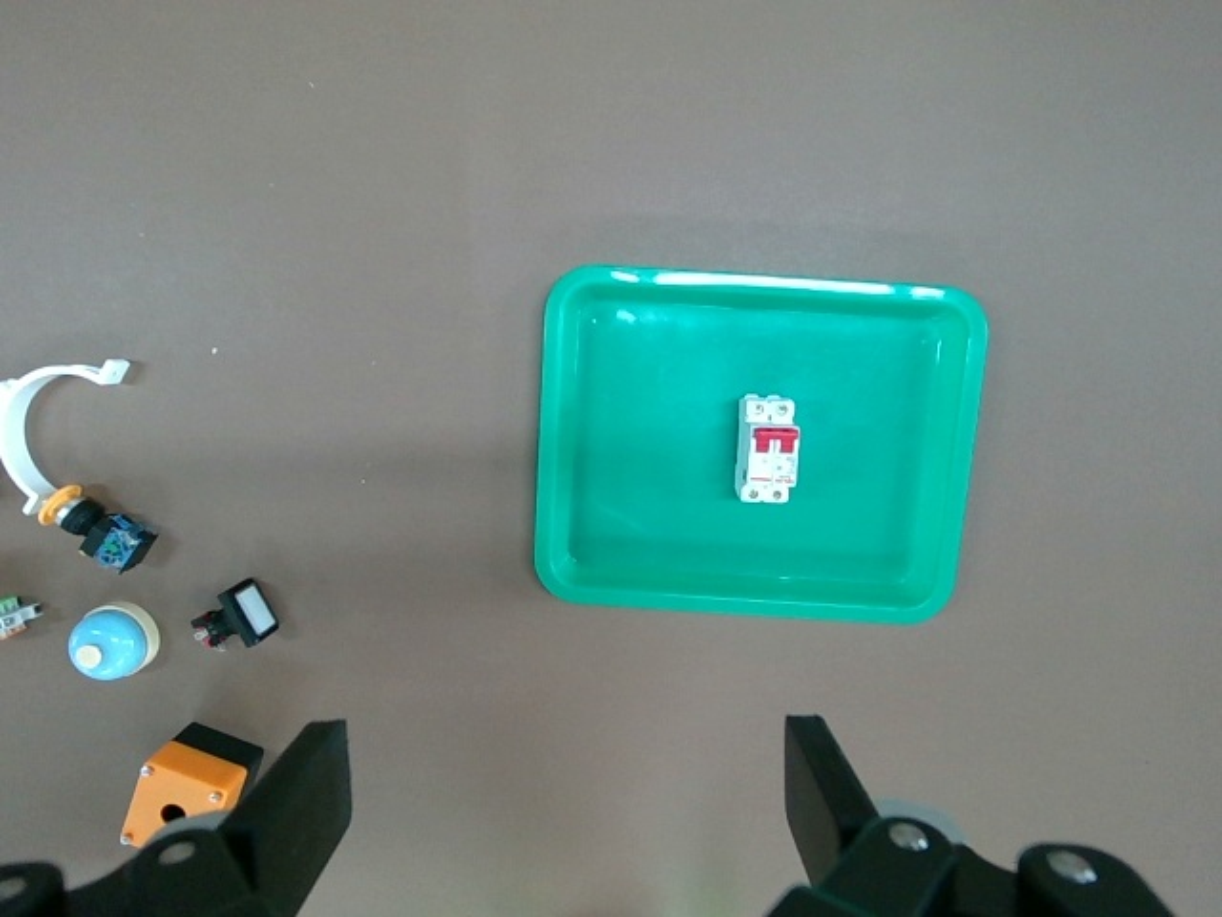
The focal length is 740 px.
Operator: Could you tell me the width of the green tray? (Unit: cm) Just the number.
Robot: 32.8
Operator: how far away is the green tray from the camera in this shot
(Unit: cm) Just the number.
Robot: 58.2
